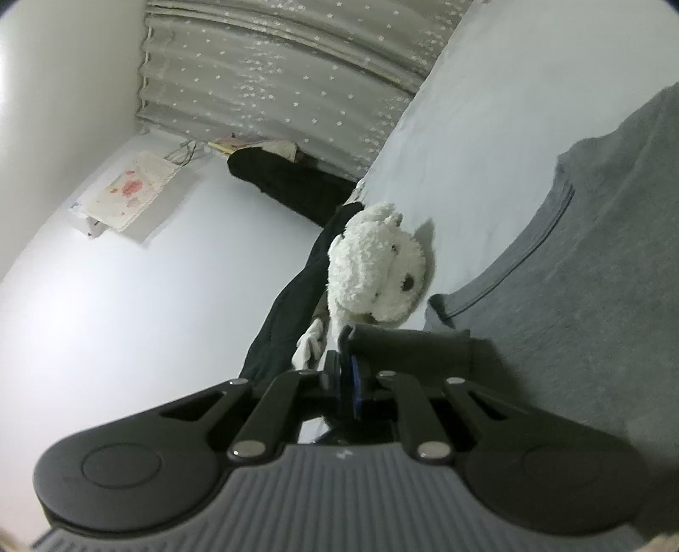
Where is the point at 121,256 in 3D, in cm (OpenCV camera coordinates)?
(-141.9, -15.8, 165.3)

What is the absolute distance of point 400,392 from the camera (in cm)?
8.6

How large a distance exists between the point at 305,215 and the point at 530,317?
2.19 m

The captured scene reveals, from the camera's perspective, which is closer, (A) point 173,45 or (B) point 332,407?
(B) point 332,407

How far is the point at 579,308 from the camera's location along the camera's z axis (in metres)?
0.14

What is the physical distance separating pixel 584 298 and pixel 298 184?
2200 millimetres

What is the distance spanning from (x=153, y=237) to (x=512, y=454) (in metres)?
2.20

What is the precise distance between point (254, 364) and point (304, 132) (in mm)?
1787

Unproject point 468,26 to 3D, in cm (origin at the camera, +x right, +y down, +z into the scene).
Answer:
(36.3, -73.8, 63.2)

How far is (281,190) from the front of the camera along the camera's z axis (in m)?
2.18

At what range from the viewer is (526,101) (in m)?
0.27

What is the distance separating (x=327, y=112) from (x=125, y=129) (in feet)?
5.77

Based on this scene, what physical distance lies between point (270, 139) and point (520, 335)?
7.723 ft

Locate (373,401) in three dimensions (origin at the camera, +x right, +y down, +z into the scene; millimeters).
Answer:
(9, 36, 91)

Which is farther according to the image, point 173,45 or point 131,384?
point 173,45

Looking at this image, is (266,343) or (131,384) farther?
(131,384)

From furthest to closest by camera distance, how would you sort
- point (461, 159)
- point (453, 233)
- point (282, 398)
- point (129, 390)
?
point (129, 390)
point (461, 159)
point (453, 233)
point (282, 398)

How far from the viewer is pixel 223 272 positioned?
1886 millimetres

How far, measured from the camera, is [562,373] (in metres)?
0.14

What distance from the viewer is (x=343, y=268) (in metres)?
0.39

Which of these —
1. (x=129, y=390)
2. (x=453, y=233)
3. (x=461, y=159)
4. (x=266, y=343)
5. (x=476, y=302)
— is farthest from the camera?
(x=129, y=390)

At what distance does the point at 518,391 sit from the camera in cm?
16.7

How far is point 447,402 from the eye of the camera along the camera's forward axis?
0.08 meters
